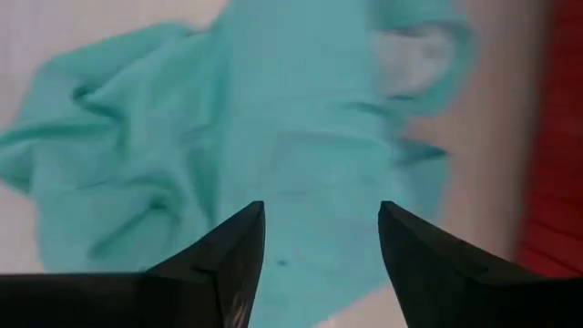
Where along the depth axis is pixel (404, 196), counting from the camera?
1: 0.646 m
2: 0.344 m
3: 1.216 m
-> 2
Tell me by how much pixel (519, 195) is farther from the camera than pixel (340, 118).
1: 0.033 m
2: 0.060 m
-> 2
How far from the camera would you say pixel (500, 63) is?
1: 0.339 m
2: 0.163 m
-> 1
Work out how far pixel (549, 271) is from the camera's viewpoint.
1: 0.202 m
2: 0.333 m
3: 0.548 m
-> 2
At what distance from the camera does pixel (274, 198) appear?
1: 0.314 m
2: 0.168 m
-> 1
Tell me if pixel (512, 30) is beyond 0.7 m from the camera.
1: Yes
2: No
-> 2
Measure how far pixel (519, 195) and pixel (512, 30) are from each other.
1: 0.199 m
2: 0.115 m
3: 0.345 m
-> 1
